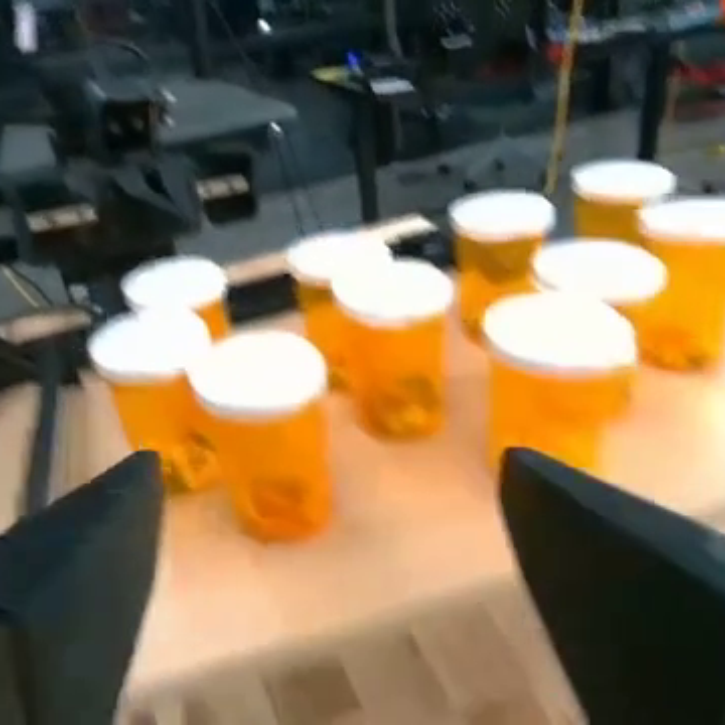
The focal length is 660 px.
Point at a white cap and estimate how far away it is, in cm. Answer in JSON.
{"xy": [256, 379], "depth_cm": 22.0}
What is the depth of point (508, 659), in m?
0.344
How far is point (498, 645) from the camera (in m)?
0.352
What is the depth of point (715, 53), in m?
4.271
